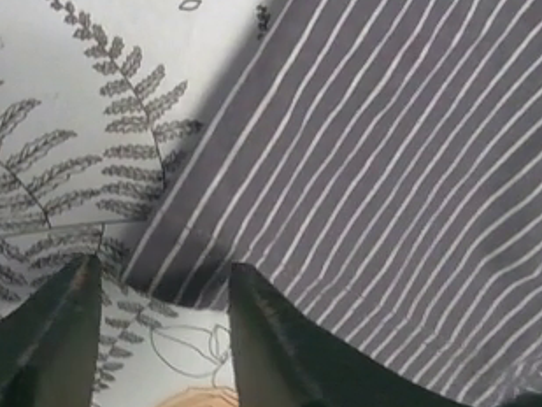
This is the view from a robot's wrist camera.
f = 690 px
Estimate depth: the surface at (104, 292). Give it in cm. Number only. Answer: 15.3
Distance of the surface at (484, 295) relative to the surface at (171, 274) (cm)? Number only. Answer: 10.2
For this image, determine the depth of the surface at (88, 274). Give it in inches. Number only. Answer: 5.3
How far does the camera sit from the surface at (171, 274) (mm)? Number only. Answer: 156
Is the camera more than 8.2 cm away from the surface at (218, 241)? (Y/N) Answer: Y
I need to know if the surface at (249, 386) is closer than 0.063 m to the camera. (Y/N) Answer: N
